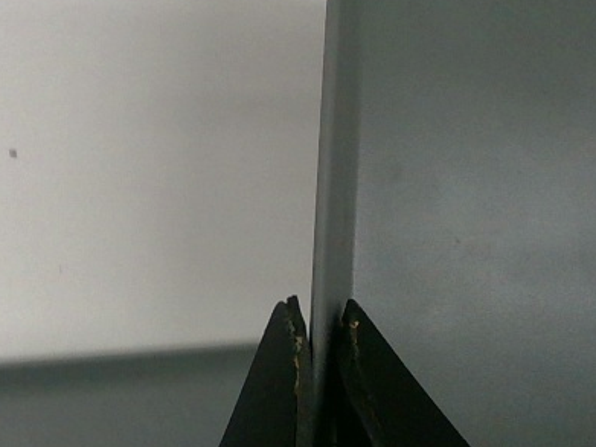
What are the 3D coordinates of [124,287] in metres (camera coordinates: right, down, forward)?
(-0.064, 0.024, 0.227)

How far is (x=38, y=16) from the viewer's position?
10.08 inches

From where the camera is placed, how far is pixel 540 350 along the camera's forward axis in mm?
111

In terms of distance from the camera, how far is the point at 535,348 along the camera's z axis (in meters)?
0.111

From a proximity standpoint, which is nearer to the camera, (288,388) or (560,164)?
(288,388)

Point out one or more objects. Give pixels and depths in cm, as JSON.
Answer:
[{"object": "tray", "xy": [529, 112], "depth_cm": 11.8}, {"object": "checkout", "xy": [28, 81], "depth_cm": 25.1}]

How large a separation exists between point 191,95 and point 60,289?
9.7cm

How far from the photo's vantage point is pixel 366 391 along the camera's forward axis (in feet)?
0.261

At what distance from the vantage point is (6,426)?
0.216m

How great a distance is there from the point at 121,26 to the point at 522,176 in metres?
0.204

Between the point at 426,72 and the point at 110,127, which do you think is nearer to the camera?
the point at 426,72

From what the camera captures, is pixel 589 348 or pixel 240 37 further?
pixel 240 37

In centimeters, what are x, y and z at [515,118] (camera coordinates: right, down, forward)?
(4.0, -2.0, 11.7)

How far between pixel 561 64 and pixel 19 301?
0.627 feet

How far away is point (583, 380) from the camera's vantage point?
4.44 inches

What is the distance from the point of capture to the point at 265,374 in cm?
8.1

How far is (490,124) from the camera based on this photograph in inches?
4.52

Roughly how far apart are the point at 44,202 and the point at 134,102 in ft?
0.188
